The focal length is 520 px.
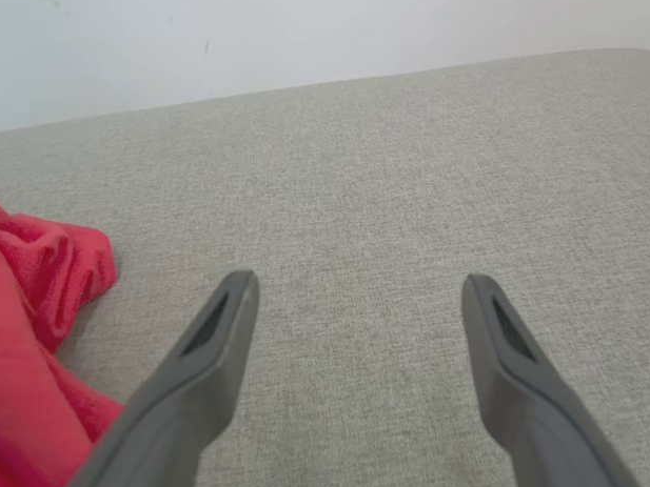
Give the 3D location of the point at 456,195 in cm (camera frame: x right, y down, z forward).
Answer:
(6.5, -2.4, 25.4)

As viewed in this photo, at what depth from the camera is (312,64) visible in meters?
0.622

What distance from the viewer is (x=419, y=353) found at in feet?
0.611

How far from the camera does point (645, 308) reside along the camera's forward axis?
7.42 inches

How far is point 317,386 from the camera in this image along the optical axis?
0.183 m

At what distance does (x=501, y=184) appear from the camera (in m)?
0.257

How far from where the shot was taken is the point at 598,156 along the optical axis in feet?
0.887

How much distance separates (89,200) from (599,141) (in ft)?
0.946

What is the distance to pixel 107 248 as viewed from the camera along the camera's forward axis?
230 millimetres

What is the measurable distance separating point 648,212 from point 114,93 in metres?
0.597

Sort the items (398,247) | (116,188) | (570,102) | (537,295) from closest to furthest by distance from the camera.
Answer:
(537,295)
(398,247)
(116,188)
(570,102)

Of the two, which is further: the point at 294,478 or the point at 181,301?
the point at 181,301

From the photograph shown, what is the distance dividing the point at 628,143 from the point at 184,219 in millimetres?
246

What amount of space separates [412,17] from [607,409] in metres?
0.538

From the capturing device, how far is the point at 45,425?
0.461 ft

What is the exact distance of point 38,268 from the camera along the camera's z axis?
197mm

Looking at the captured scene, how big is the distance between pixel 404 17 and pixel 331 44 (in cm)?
9.2

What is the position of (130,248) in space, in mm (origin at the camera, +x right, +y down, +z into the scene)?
(-91, 2, 251)

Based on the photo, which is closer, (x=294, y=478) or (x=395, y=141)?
(x=294, y=478)

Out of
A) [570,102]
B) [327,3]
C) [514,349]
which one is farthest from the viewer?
[327,3]

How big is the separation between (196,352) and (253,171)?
0.725 feet

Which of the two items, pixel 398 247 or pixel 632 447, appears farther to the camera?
pixel 398 247

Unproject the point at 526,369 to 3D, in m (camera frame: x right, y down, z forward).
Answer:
(0.031, 0.019, 0.079)
